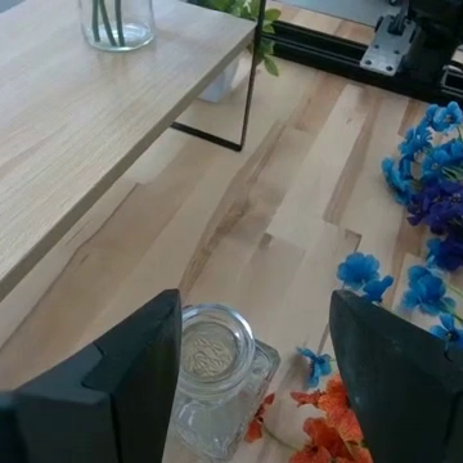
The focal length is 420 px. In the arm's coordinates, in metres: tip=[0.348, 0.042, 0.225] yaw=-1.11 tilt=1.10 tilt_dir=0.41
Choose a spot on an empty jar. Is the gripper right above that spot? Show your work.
Empty jar: pixel (214, 378)
Where the gripper would land: (213, 449)
Gap right in the image ≈ -0.003 m
Gap up in the image ≈ 0.021 m
Image right, in the arm's axes = (cos(yaw), sin(yaw)) = (cos(-1.11), sin(-1.11)) = (0.445, -0.896)
Image up, in the arm's axes = (-sin(yaw), cos(yaw)) = (0.896, 0.445)
Move = gap right * image right + gap up * image up = -0.003 * (0.445, -0.896) + 0.021 * (0.896, 0.445) = (0.017, 0.012) m
New position = tip + move = (0.348, 0.042) + (0.017, 0.012) = (0.365, 0.054) m
Distance to move = sqrt(0.017^2 + 0.012^2) = 0.021 m
Lined up (within 0.02 m)? 0.021 >= 0.02, so no
